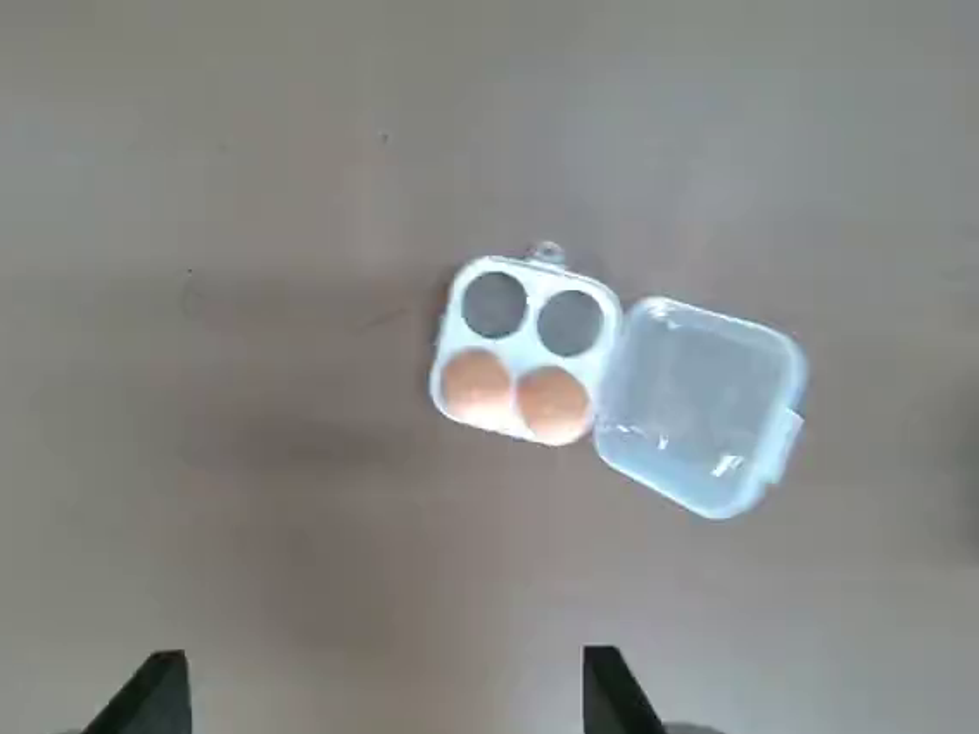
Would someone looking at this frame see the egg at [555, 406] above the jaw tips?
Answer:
Yes.
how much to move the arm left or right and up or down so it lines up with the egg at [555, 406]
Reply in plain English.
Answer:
8.2 centimetres right and 3.3 centimetres up to line up with the egg at [555, 406].
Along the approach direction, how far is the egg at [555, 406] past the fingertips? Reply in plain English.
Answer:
The egg at [555, 406]: 24.4 centimetres.
